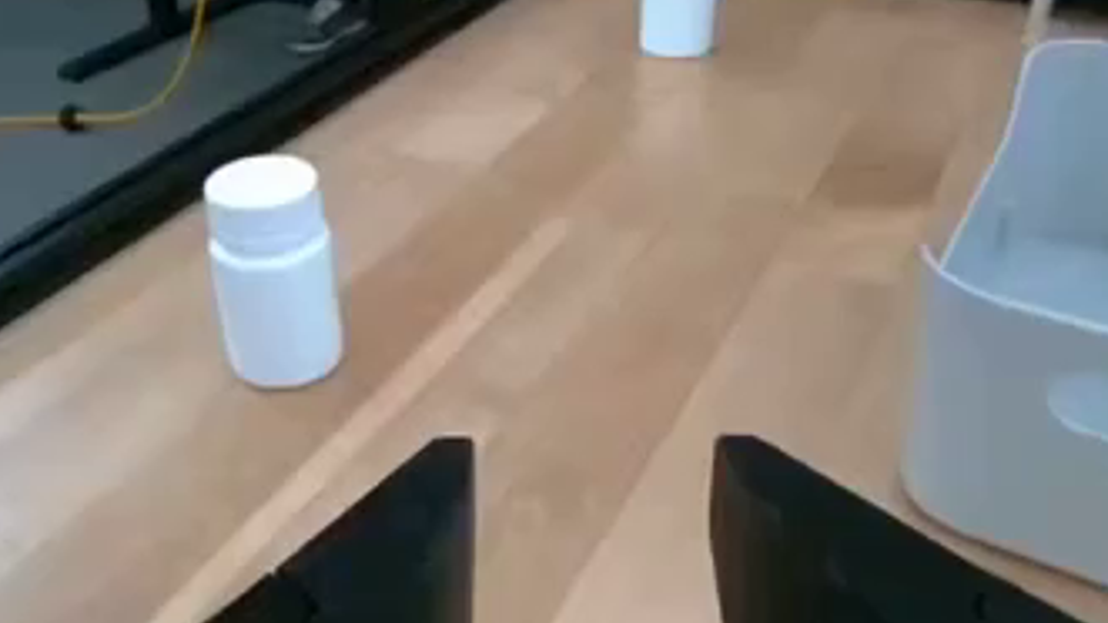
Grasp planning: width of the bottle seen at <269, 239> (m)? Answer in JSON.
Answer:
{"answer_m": 0.038}
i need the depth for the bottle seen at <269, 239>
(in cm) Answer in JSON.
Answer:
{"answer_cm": 34.3}
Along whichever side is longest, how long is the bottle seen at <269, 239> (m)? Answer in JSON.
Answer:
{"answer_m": 0.076}
